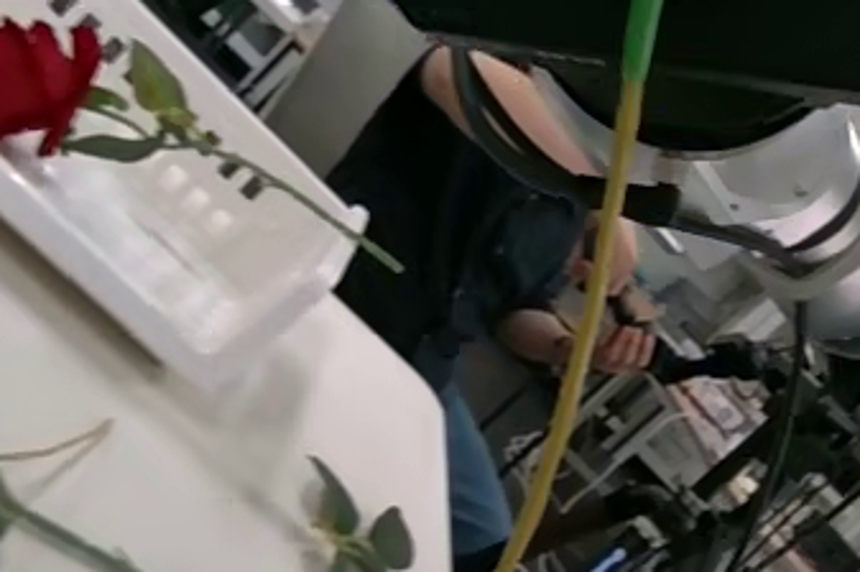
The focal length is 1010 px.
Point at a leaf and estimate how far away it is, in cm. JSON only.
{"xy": [391, 542], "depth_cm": 68.5}
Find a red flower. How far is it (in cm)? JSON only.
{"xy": [14, 82], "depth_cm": 62.0}
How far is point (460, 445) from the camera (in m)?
1.639
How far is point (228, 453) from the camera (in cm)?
60.9
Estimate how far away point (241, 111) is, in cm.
79.2
